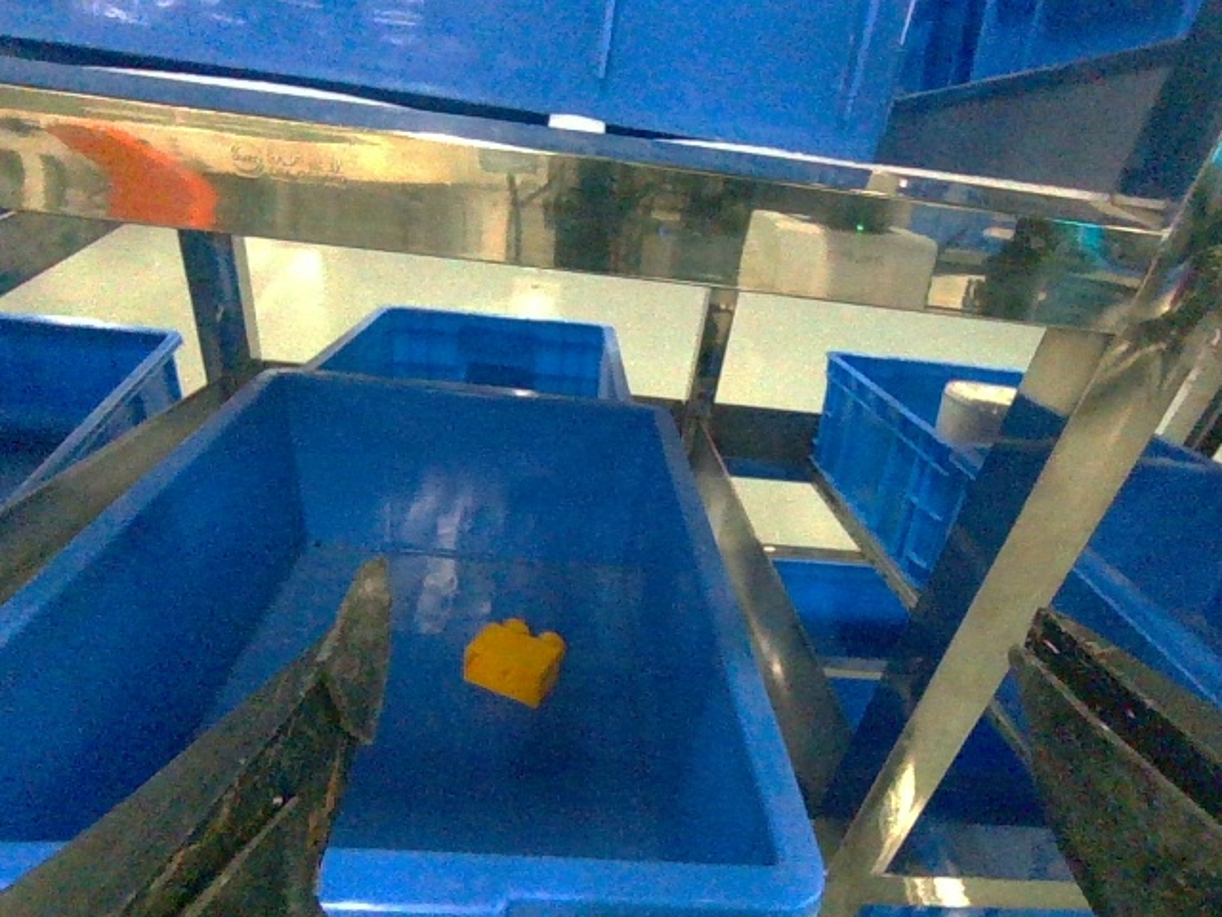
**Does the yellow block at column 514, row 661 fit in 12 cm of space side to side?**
Yes

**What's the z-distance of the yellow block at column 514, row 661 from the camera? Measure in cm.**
The camera is 56.9 cm from the yellow block at column 514, row 661.

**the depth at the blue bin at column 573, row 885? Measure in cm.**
I'd say 26.5 cm.

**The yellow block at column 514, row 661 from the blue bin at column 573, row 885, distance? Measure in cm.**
approx 31.1 cm

